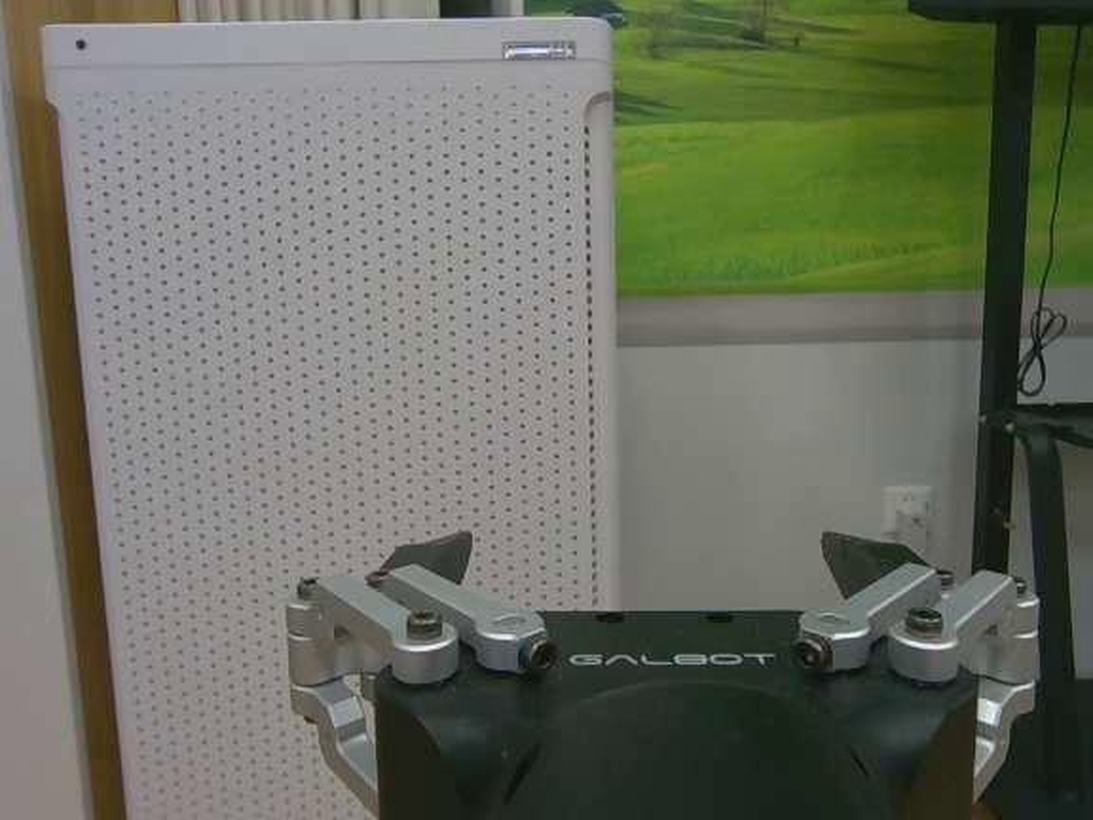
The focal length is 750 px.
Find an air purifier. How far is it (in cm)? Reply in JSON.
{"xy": [344, 424], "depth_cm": 77.7}
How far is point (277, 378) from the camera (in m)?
0.771
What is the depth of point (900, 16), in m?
1.221
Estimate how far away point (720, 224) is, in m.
1.272
